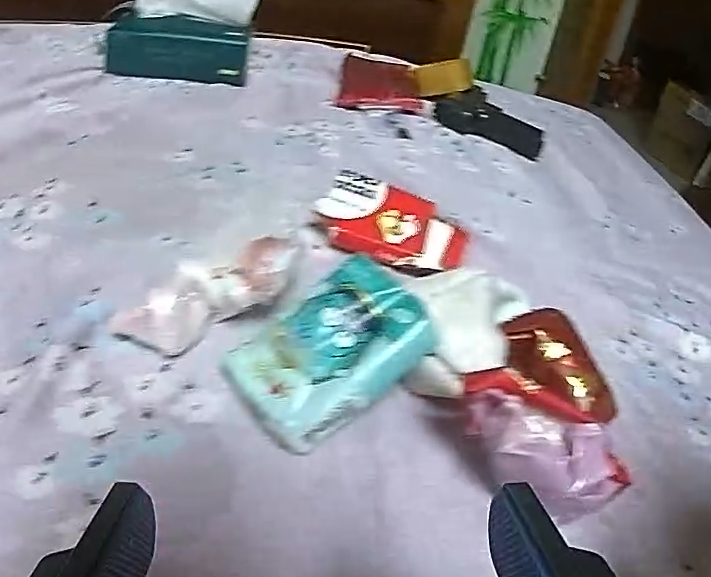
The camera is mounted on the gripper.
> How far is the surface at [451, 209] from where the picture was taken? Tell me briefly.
It's 17.7 in away.
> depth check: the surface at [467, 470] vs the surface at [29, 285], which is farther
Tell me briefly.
Looks like the surface at [29, 285].
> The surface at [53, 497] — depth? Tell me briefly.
About 7.7 in from the camera.
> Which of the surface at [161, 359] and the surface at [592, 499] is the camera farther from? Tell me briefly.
Probably the surface at [161, 359].
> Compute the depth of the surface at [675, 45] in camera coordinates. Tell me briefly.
Maybe 162.6 in.
